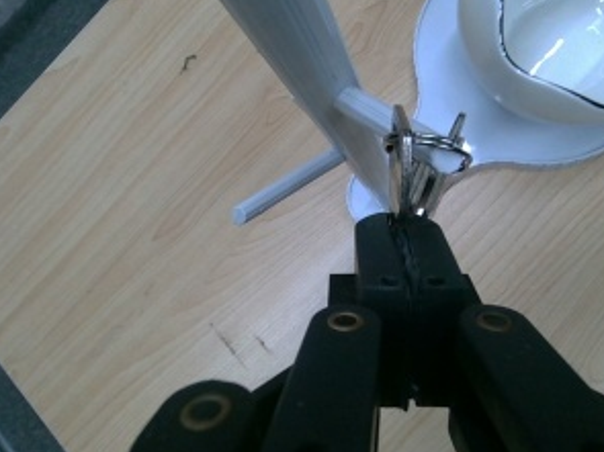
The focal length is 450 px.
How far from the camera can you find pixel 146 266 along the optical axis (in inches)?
13.87

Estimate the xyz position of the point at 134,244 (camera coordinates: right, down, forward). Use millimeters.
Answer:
(-128, 14, 357)

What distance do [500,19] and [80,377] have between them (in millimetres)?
373

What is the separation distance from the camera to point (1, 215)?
0.393 meters

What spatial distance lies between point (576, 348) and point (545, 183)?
0.110 meters

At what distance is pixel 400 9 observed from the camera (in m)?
0.322

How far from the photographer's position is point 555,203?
280 millimetres

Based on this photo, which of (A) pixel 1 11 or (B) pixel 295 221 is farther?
(A) pixel 1 11

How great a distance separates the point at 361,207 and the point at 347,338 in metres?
0.236

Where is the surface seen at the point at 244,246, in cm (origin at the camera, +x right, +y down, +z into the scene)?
(-4.1, 1.5, 33.3)

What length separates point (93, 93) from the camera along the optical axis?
1.254ft

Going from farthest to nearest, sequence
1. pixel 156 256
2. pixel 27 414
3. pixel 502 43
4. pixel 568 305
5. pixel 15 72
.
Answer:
1. pixel 15 72
2. pixel 27 414
3. pixel 156 256
4. pixel 568 305
5. pixel 502 43

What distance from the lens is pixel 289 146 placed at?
332mm

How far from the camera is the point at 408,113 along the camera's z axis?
0.312 meters

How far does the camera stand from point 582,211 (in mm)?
275

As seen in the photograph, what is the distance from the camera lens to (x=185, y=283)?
1.122 feet

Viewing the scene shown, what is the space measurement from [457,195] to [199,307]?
203 mm

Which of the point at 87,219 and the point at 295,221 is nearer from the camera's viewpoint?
the point at 295,221

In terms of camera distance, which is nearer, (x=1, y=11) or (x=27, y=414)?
(x=27, y=414)

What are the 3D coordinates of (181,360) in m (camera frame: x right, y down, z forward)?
(-0.088, 0.099, 0.337)

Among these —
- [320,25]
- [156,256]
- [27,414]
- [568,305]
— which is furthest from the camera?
[27,414]

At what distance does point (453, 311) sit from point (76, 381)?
14.08 inches

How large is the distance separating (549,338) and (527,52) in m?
0.190
